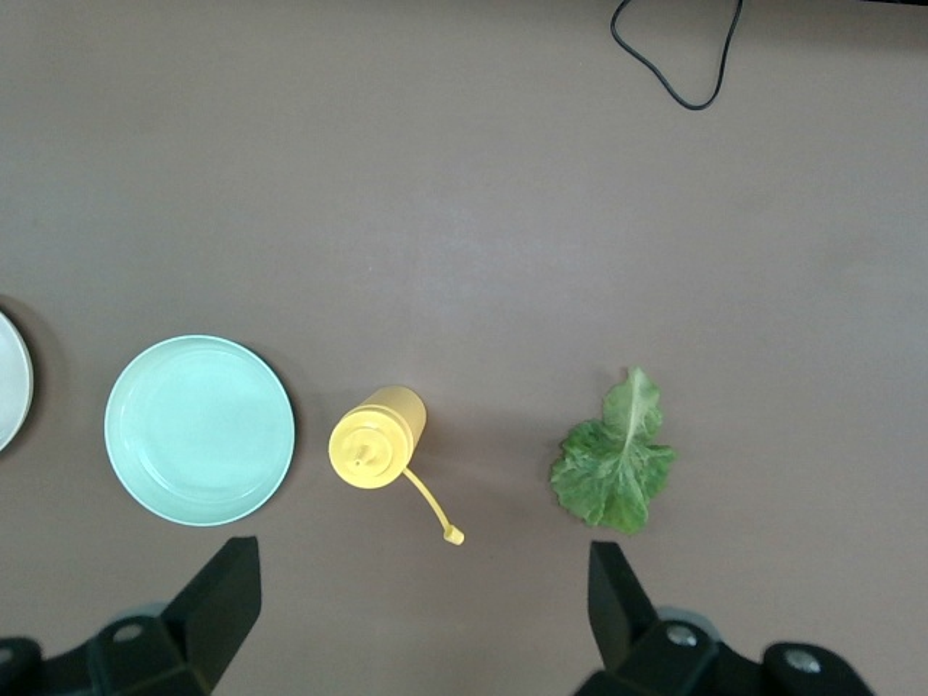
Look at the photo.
Say the depth of the yellow bottle. Answer in a sentence.
=> The yellow bottle lies at roughly 42.5 cm from the camera.
Euclidean distance, fingertips → the thin yellow strap? Answer in a sentence.
=> The straight-line distance between the gripper tips and the thin yellow strap is 36.3 cm.
Quick one: fingertip distance to the lettuce? Answer in a sentence.
=> The Euclidean distance from the gripper fingertips to the lettuce is 44.2 cm.
Whether the yellow bottle is to the gripper's right. (Y/N)
=> N
